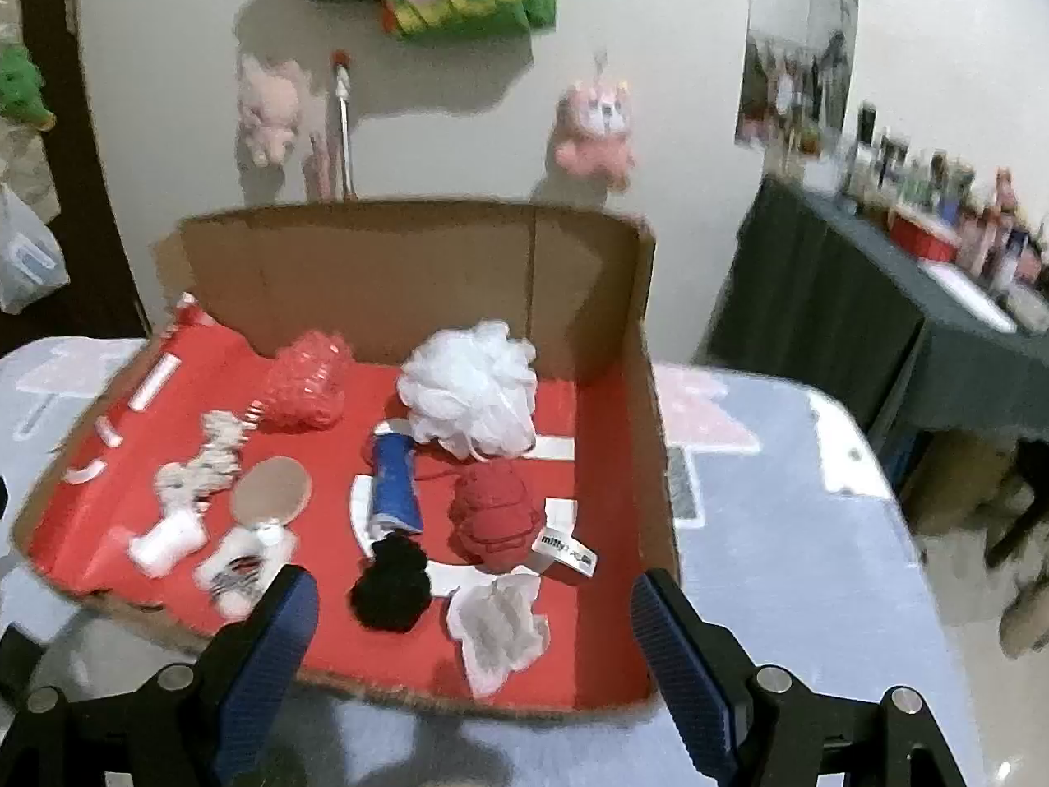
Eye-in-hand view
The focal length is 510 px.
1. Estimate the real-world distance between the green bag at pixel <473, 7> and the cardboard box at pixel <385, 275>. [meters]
0.742
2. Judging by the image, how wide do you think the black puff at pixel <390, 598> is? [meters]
0.036
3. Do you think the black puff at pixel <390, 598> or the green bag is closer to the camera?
black puff
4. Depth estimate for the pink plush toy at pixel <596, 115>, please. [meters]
0.867
